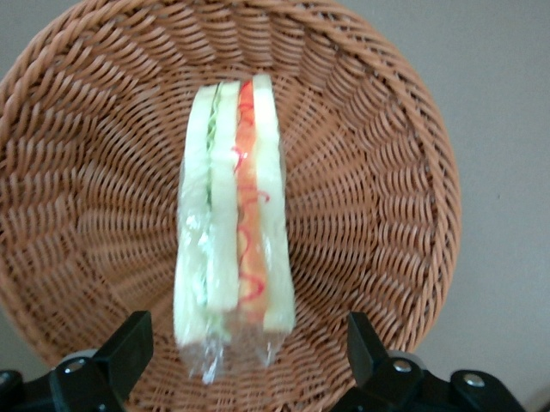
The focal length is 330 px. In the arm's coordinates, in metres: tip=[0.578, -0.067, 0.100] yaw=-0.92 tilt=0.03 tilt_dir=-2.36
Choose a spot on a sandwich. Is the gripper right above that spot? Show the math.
Sandwich: at (234, 233)
Going straight down, the gripper lands at: (252, 317)
Error right in the picture: about -0.007 m
Error up in the picture: about 0.044 m
Picture right, in the arm's axes = (cos(yaw), sin(yaw)) = (cos(-0.92), sin(-0.92)) = (0.606, -0.796)
Picture up, in the arm's axes = (-sin(yaw), cos(yaw)) = (0.796, 0.606)
Move = error right * picture right + error up * picture up = -0.007 * (0.606, -0.796) + 0.044 * (0.796, 0.606) = (0.031, 0.032) m
New position = tip + move = (0.578, -0.067) + (0.031, 0.032) = (0.609, -0.035) m
Length of the move = sqrt(0.031^2 + 0.032^2) = 0.045 m
Lined up (within 0.02 m)? 0.045 >= 0.02, so no
